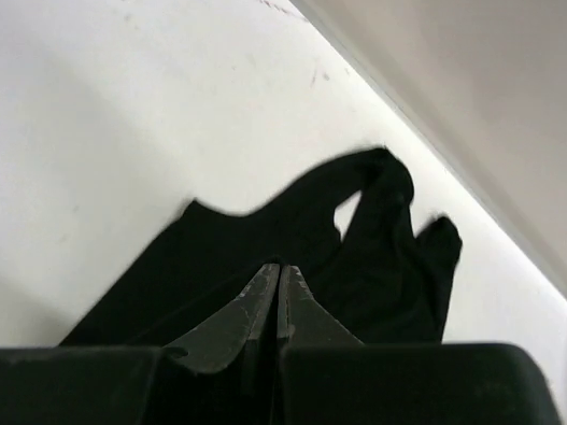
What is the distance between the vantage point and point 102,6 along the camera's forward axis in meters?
0.365

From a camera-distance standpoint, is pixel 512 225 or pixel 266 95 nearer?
pixel 266 95

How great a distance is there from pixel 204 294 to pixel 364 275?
0.177m

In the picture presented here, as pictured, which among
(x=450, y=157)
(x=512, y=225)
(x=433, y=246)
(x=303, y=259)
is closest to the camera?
(x=303, y=259)

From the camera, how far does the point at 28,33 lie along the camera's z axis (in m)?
0.327

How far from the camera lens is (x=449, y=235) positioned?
0.527 metres

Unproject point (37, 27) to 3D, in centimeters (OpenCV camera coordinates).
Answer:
(-19.1, -14.3, 33.2)

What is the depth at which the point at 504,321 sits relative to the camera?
557 mm

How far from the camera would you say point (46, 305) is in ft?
0.940

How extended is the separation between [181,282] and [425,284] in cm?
29.2

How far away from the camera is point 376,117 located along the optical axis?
0.519 m

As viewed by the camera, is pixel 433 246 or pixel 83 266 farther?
pixel 433 246

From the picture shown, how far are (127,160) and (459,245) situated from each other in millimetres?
415

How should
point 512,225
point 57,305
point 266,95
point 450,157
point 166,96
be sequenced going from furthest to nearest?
point 512,225 > point 450,157 > point 266,95 > point 166,96 > point 57,305

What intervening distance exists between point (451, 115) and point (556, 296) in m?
0.354

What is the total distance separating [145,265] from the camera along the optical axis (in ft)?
1.072

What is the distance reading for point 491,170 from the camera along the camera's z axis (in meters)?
0.578

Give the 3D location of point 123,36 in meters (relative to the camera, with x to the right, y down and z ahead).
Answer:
(-0.138, -0.152, 0.368)

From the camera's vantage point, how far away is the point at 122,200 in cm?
33.2

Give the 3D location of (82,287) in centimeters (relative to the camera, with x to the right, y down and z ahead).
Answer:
(-14.4, 5.4, 30.1)

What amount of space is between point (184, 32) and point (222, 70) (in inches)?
1.87

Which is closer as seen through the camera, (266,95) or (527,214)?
(266,95)

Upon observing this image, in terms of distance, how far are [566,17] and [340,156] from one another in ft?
0.826
